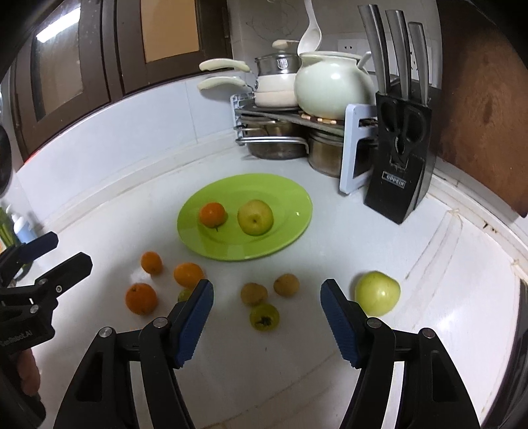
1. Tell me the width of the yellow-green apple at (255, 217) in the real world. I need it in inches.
1.9 in.
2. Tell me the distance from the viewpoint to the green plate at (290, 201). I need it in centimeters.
34.2 cm.
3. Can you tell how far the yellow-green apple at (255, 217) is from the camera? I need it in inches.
10.7 in.
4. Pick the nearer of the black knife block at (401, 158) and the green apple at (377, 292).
The green apple.
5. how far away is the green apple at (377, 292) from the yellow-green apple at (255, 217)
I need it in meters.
0.177 m.
